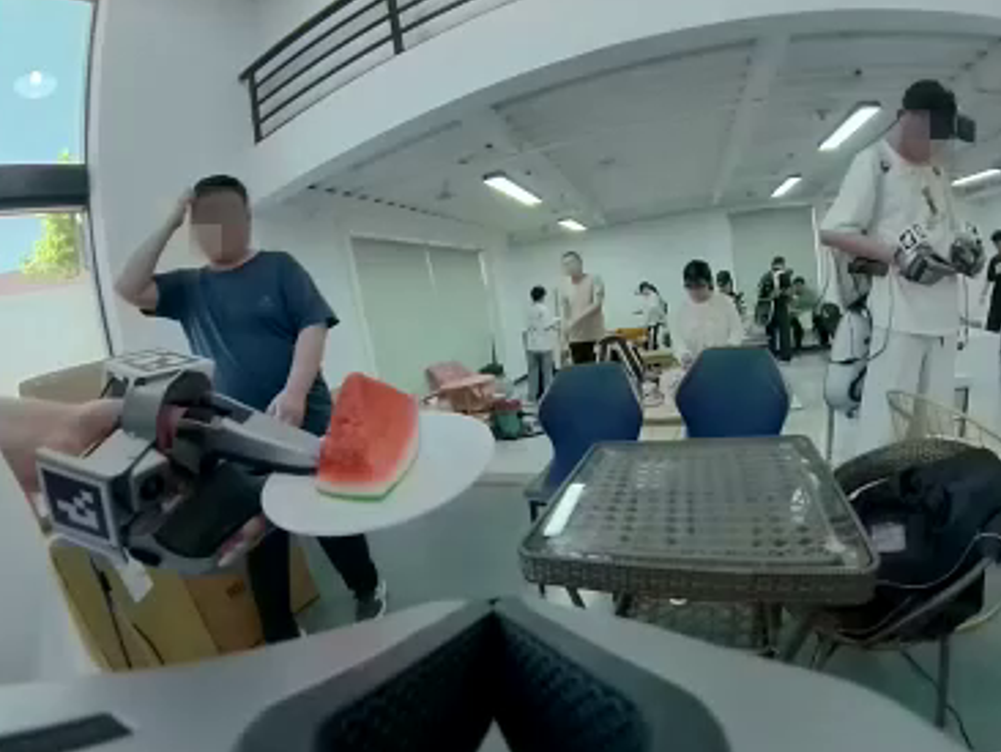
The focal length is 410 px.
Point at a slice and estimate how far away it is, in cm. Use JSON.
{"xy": [370, 452], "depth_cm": 25.4}
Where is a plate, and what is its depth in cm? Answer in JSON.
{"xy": [455, 458], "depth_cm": 26.6}
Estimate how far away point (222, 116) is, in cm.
267.3
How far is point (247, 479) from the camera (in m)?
0.268
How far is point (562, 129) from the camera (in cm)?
327.0
